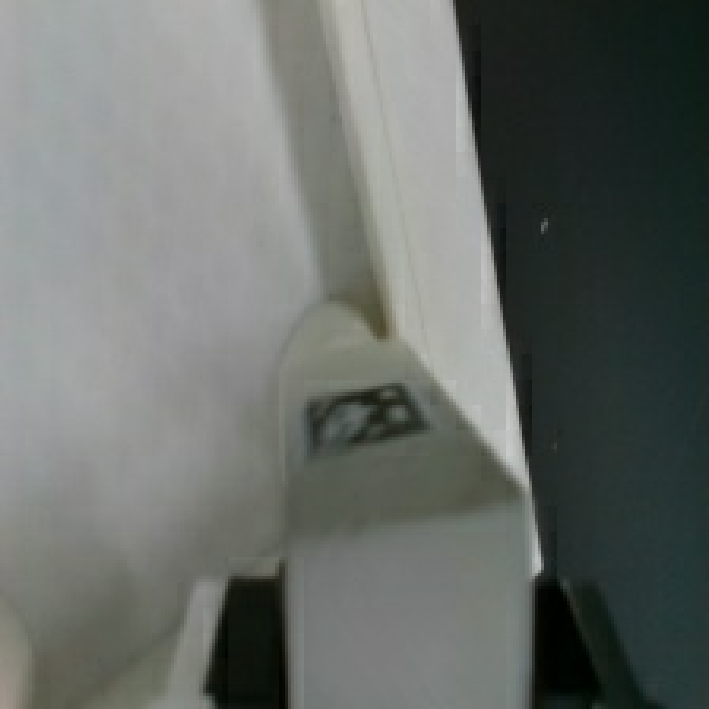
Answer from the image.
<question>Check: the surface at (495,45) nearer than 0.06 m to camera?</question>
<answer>no</answer>
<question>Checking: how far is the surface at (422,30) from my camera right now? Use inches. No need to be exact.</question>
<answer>5 in from the camera.</answer>
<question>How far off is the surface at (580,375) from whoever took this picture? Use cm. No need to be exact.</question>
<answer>The surface at (580,375) sits about 17 cm away.</answer>
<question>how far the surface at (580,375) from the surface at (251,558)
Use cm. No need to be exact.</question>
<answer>My estimate is 11 cm.</answer>
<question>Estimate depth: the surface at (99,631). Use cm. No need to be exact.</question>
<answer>15 cm or so.</answer>
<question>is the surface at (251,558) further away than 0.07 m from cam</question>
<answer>yes</answer>
